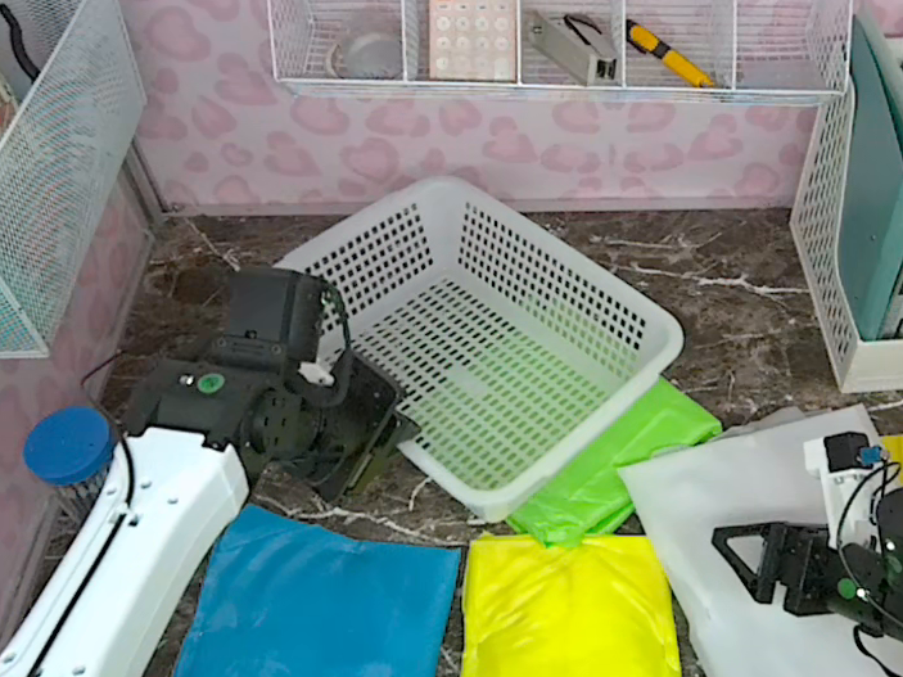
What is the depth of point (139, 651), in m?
0.469
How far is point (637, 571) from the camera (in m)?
0.889
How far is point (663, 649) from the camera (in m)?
0.853
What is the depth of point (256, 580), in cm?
89.1
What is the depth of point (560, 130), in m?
1.177
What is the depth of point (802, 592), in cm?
74.9
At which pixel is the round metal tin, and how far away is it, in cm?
(357, 53), 95.4 cm
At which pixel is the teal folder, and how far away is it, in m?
(892, 177), 0.834 m
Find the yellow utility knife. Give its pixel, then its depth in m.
(637, 35), 1.006 m
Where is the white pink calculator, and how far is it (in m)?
(473, 8), 0.966 m
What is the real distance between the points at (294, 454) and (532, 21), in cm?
56.4
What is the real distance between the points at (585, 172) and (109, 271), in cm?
60.4
